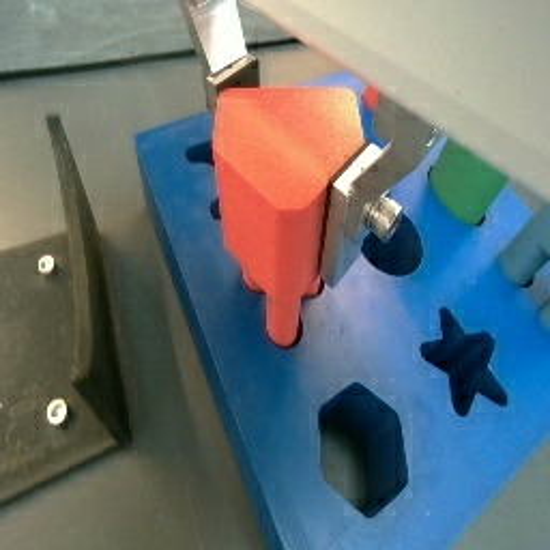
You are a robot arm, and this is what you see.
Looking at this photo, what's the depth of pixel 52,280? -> 21.1 cm
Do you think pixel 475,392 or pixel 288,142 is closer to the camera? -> pixel 288,142
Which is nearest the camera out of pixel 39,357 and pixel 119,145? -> pixel 39,357
